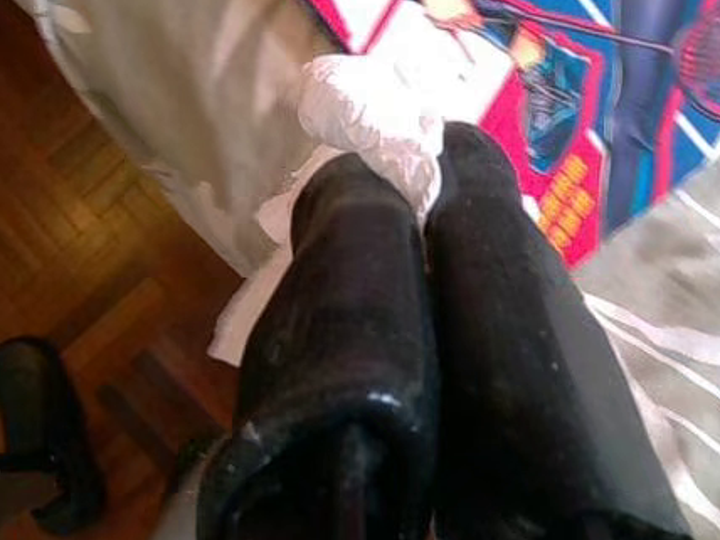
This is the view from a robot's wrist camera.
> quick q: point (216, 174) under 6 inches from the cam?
Nope.
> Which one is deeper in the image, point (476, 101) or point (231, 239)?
point (231, 239)
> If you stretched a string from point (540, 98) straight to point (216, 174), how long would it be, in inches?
5.2
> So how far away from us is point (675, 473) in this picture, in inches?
10.2
